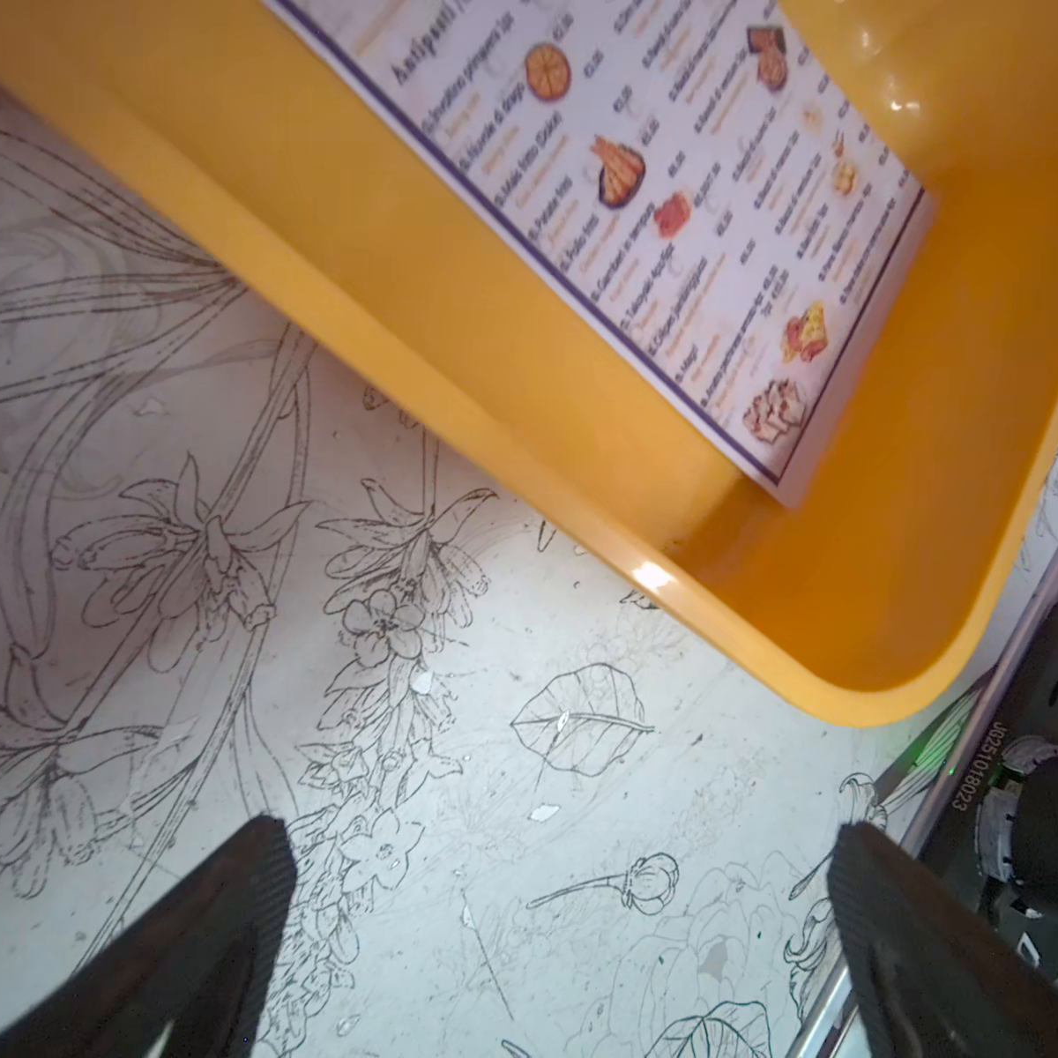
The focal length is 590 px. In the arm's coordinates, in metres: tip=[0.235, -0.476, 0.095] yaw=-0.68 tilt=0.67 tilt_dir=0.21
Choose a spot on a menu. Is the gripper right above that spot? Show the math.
Menu: at (650, 137)
Spot straight below the gripper: (439, 719)
Gap right in the picture ≈ 0.066 m
Gap up in the picture ≈ 0.169 m
Picture right, in the arm's axes = (cos(yaw), sin(yaw)) = (cos(-0.68), sin(-0.68)) = (0.778, -0.629)
Picture up, in the arm's axes = (-sin(yaw), cos(yaw)) = (0.629, 0.778)
Move = gap right × picture right + gap up × picture up = 0.066 × (0.778, -0.629) + 0.169 × (0.629, 0.778) = (0.158, 0.090) m
Target = tip + move = (0.235, -0.476) + (0.158, 0.090) = (0.393, -0.386) m
Length of the move = √(0.158² + 0.090²) = 0.182 m
Lined up (within 0.02 m)? 0.182 ≥ 0.02, so no
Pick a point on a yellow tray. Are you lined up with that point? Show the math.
Yellow tray: at (844, 592)
Spot straight below the gripper: (439, 719)
Gap right in the picture ≈ 0.112 m
Gap up in the picture ≈ 0.032 m
Picture right, in the arm's axes = (cos(yaw), sin(yaw)) = (cos(-0.68), sin(-0.68)) = (0.778, -0.629)
Picture up, in the arm's axes = (-sin(yaw), cos(yaw)) = (0.629, 0.778)
Move = gap right × picture right + gap up × picture up = 0.112 × (0.778, -0.629) + 0.032 × (0.629, 0.778) = (0.107, -0.046) m
Target = tip + move = (0.235, -0.476) + (0.107, -0.046) = (0.342, -0.522) m
Length of the move = √(0.107² + (-0.046)²) = 0.116 m
Lined up (within 0.02 m)? 0.116 ≥ 0.02, so no
